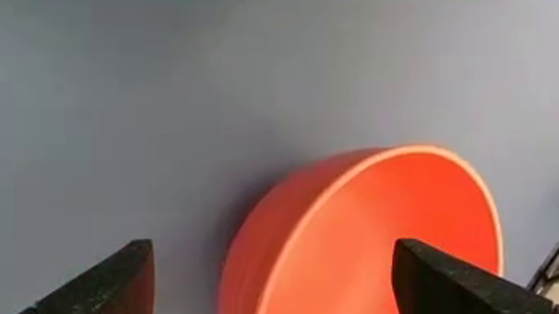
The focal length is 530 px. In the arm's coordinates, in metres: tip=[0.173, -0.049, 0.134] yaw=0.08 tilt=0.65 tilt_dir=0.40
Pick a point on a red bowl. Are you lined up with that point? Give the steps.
Red bowl: at (355, 300)
Going straight down, the gripper lands at: (60, 177)
Gap right in the image ≈ 0.162 m
Gap up in the image ≈ -0.086 m
Image right, in the arm's axes = (cos(yaw), sin(yaw)) = (cos(0.08), sin(0.08)) = (0.997, 0.080)
Image up, in the arm's axes = (-sin(yaw), cos(yaw)) = (-0.080, 0.997)
Move = gap right × image right + gap up × image up = 0.162 × (0.997, 0.080) + (-0.086) × (-0.080, 0.997) = (0.168, -0.073) m
New position = tip + move = (0.173, -0.049) + (0.168, -0.073) = (0.341, -0.122) m
Distance to move = √(0.168² + (-0.073)²) = 0.183 m
Lined up (within 0.02 m)? 0.183 ≥ 0.02, so no
